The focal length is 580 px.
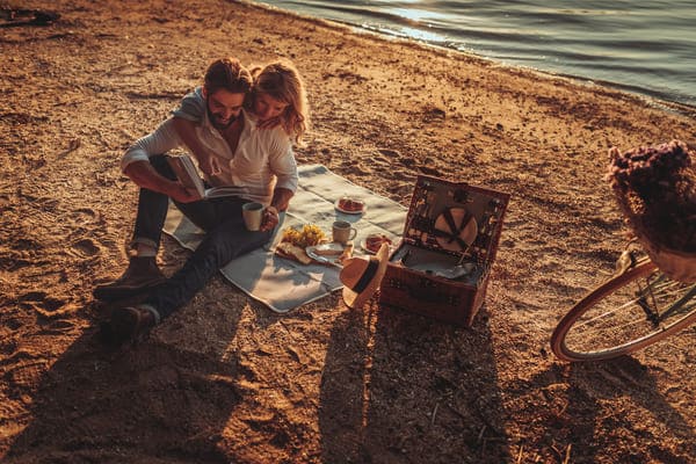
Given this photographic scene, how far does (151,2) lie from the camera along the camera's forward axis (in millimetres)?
12953

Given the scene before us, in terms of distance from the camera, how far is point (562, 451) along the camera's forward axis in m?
3.11

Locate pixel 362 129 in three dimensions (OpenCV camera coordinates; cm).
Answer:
(18, -129, 720)

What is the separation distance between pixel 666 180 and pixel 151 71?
763 cm

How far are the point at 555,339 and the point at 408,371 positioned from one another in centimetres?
90

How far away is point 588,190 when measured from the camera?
20.1 feet

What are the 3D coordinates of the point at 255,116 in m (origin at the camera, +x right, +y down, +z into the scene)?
(-0.67, -0.83, 4.15)

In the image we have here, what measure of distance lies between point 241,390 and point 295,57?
7.97 metres

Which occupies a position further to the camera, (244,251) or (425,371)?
(244,251)

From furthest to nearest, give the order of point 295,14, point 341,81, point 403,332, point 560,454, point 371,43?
1. point 295,14
2. point 371,43
3. point 341,81
4. point 403,332
5. point 560,454

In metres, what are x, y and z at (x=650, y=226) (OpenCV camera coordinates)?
(1.38, -0.02, 2.63)

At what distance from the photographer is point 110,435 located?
2.92 meters

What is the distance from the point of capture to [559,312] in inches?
166

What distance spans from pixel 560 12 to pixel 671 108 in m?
8.72

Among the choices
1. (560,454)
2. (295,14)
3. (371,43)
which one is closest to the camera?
(560,454)

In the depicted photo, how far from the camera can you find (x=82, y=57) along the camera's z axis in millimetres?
8836

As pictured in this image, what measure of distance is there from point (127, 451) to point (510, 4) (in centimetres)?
1834

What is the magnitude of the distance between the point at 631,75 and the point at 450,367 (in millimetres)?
10059

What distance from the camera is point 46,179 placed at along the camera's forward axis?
5.41 meters

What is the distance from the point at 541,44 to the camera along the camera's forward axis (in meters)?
13.5

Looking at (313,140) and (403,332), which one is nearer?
(403,332)

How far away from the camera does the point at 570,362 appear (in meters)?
3.72
